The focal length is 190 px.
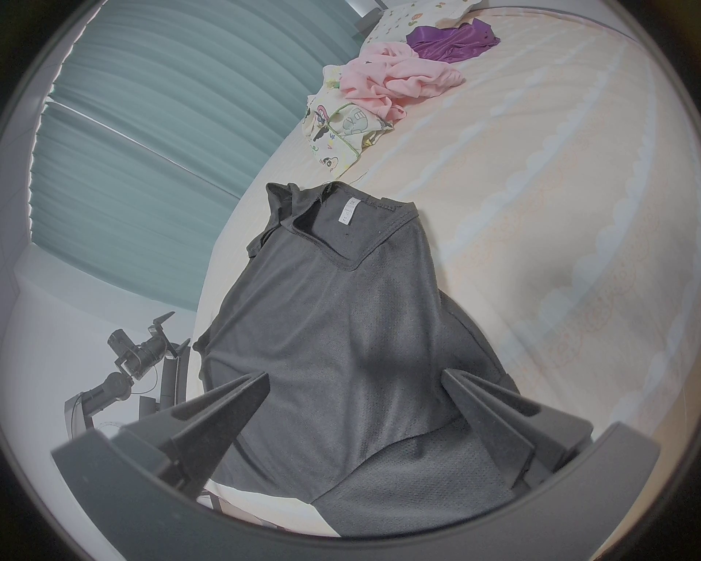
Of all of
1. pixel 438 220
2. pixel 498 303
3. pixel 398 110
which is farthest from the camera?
pixel 398 110

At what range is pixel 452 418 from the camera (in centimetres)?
8.2

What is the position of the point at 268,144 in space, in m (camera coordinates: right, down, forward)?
(-0.610, -1.019, 1.164)

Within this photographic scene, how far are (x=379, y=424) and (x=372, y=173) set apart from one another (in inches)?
9.94

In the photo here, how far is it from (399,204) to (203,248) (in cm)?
206.6

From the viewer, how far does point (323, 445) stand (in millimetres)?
127

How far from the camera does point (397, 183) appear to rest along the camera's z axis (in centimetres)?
18.1

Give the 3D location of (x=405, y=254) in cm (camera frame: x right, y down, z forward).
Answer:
(4.1, -1.9, 13.5)

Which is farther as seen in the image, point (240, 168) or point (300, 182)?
point (240, 168)

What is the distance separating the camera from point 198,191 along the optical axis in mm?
1190

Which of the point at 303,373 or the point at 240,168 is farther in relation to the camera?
the point at 240,168

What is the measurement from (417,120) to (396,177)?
4.35 inches

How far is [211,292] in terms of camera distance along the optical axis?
0.654m

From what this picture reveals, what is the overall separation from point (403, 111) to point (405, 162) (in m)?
0.128

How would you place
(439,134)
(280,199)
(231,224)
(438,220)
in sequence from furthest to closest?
(231,224) > (280,199) > (439,134) > (438,220)

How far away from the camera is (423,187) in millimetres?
158

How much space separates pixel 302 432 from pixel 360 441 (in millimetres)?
68

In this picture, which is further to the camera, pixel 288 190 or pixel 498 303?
pixel 288 190

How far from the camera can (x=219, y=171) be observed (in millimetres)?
1156

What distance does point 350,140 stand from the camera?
0.241m

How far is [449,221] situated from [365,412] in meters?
0.152

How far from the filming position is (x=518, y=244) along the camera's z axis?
93mm

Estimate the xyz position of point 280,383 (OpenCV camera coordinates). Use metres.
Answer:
(-0.078, 0.115, 0.189)
